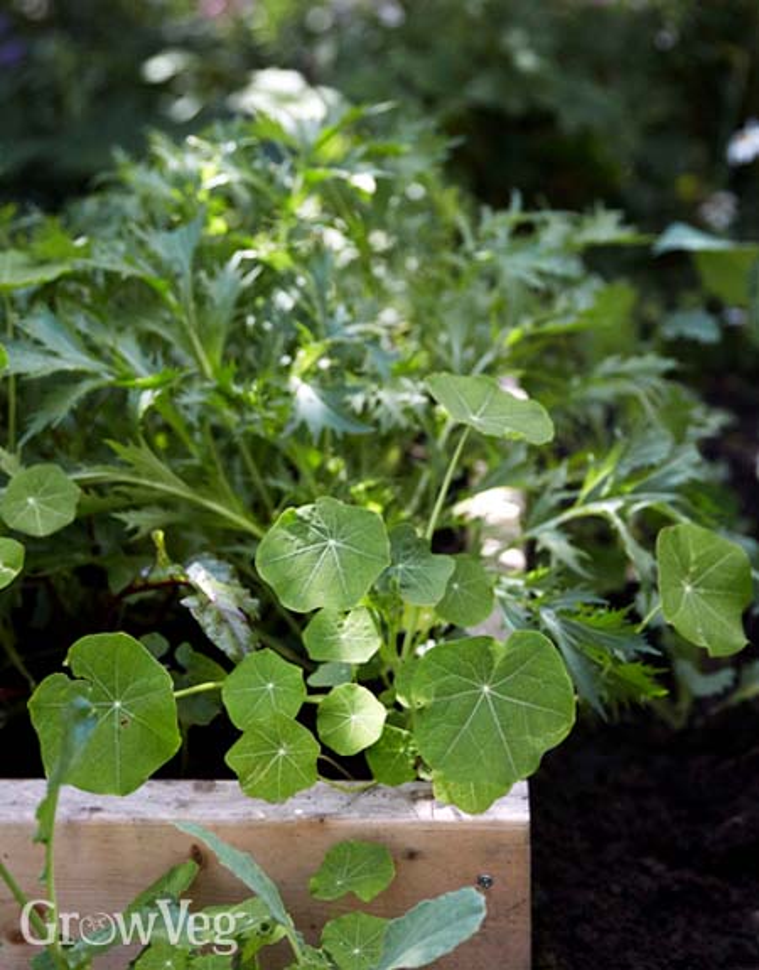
Measured across, the shaded green leaf @ column 322, row 555 comes to 2.1 inches.
The distance of the plant stem @ column 432, row 532 from the round nasturtium leaf @ column 117, row 712 is about 7.7 inches.
The real-world width of the round nasturtium leaf @ column 117, row 712 is close to 2.5 inches.
Looking at the round nasturtium leaf @ column 117, row 712 and the plant stem @ column 432, row 532, the one further back is the plant stem.
